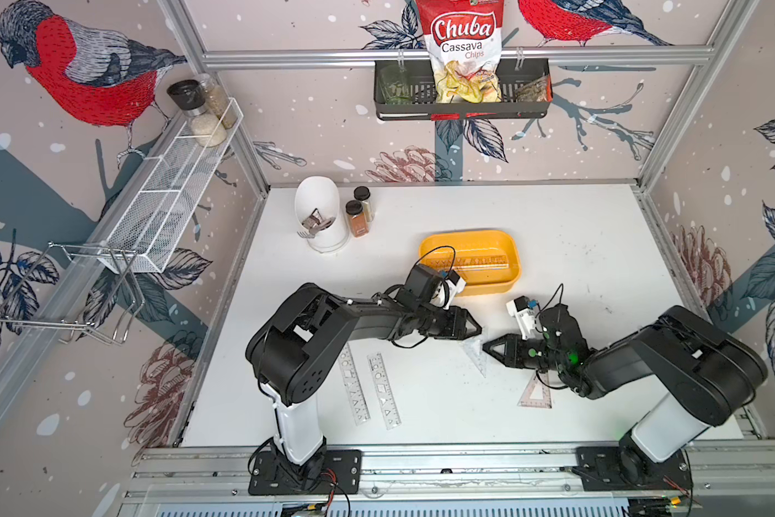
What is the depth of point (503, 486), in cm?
73.5
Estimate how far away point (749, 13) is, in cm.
85.2
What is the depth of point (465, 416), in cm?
81.4
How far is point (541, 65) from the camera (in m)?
0.939
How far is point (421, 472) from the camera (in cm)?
75.8
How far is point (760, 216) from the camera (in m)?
0.830
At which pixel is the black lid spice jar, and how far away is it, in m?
(188, 94), 0.786 m
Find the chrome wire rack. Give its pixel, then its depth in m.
(78, 289), 0.598 m
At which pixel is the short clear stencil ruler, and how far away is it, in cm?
(386, 399), 83.7 cm
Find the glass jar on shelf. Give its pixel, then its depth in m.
(217, 99), 0.863 m
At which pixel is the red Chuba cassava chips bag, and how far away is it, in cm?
(463, 30), 81.7 cm
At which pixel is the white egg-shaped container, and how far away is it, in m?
(317, 200), 1.019 m
